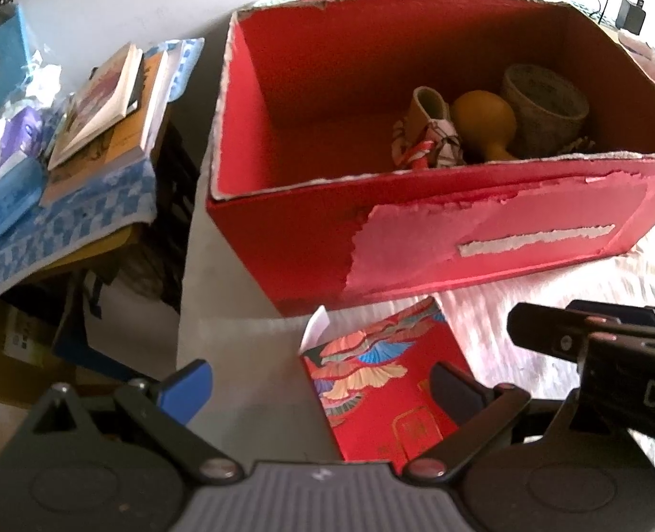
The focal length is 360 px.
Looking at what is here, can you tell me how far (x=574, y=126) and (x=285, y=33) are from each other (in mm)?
233

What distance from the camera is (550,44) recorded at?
228mm

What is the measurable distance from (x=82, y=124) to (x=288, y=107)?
278 millimetres

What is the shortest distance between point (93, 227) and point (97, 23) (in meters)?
0.47

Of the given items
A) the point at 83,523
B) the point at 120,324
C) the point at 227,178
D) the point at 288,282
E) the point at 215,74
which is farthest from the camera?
the point at 120,324

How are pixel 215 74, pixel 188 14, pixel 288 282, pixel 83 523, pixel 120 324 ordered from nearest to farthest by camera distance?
pixel 83 523 → pixel 288 282 → pixel 188 14 → pixel 215 74 → pixel 120 324

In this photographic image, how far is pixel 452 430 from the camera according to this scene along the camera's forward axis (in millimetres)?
154

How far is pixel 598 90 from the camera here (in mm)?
202

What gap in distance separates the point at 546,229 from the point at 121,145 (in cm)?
41.3

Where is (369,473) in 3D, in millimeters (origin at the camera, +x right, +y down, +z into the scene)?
(8, 37, 56)

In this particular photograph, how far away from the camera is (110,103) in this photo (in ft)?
1.08

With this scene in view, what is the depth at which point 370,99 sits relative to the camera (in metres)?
0.29

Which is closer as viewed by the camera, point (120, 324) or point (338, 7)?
point (338, 7)

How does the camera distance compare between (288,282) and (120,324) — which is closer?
(288,282)

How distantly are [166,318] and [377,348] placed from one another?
83.7 centimetres

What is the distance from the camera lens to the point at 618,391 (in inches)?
2.42

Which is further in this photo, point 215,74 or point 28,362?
point 28,362

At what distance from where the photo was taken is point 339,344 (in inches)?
7.14

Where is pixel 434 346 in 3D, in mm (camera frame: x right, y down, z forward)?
(55, 41, 173)

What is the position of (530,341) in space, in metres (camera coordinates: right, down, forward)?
(0.077, 0.028, 0.117)

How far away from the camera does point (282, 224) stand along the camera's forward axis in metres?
0.14

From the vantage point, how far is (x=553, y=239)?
0.17 metres

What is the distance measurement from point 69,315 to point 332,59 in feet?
2.59
